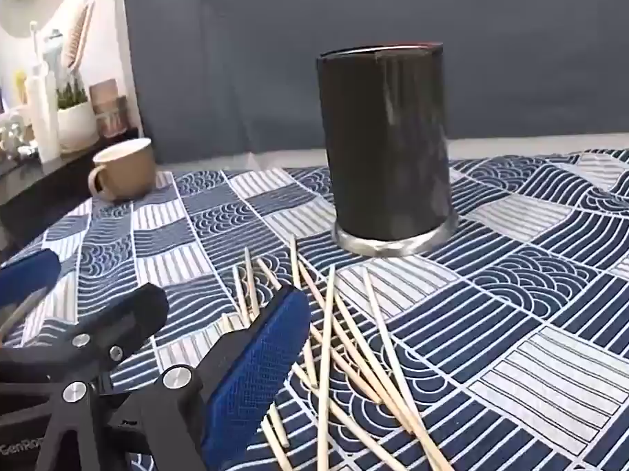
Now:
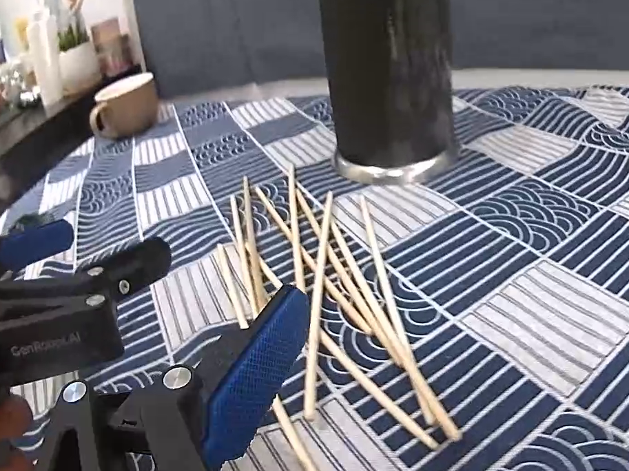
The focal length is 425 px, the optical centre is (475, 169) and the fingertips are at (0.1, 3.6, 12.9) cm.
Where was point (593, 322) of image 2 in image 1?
[598, 383]
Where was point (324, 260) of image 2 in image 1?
[330, 331]
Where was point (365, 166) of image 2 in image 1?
[365, 239]
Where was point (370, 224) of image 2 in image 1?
[374, 296]
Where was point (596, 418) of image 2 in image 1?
out of view
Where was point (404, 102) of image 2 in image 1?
[401, 175]
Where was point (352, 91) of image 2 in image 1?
[350, 163]
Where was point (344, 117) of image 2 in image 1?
[343, 188]
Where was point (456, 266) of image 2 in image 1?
[460, 335]
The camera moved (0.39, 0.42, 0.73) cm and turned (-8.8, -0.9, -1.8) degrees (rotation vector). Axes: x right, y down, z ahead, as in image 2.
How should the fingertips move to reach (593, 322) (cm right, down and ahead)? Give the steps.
Match in image 1: (598, 383)
Lens distortion: too large to triangulate
Depth ~ 20.7 cm
Right of the camera ~ 6.2 cm
Down from the camera ~ 8.0 cm
From the fingertips = (right, down, depth) - fingertips = (6.2, 8.0, 20.7) - (0.1, 3.6, 12.9) = (6.1, 4.4, 7.8) cm
If I closed now, would that point be between the fingertips? no
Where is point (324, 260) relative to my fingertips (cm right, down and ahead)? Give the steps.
Match in image 1: (330, 331)
Lens distortion: too large to triangulate
Depth ~ 24.0 cm
Right of the camera ~ -9.0 cm
Down from the camera ~ 5.5 cm
From the fingertips = (right, down, depth) - fingertips = (-9.0, 5.5, 24.0) - (0.1, 3.6, 12.9) = (-9.1, 1.9, 11.1) cm
If I closed now, would that point be between the fingertips? no
